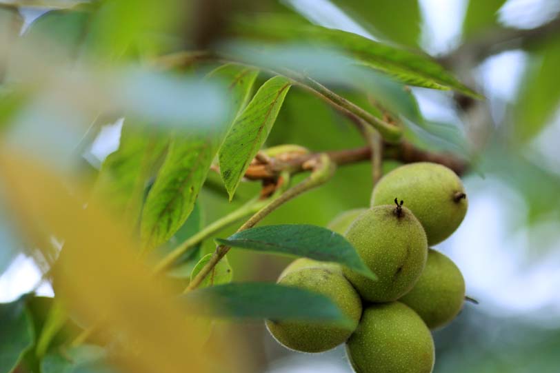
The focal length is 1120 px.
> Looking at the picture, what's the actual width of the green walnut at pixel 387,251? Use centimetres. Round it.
3 cm
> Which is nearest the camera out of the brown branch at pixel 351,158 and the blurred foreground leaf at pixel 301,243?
the blurred foreground leaf
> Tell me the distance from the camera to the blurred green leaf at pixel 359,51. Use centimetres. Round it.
56 cm
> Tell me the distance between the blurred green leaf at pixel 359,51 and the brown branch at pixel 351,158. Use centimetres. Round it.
9 cm
